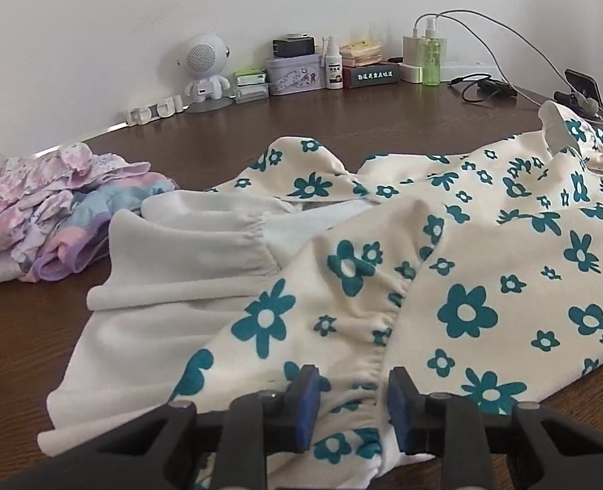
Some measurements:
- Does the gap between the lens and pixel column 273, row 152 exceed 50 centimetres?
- no
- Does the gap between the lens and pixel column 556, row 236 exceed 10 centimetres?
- yes
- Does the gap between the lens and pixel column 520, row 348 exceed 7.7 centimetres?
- yes
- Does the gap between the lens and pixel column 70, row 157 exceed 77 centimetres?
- no
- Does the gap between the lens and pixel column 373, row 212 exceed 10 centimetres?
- yes
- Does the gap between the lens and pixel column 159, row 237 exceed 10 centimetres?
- yes
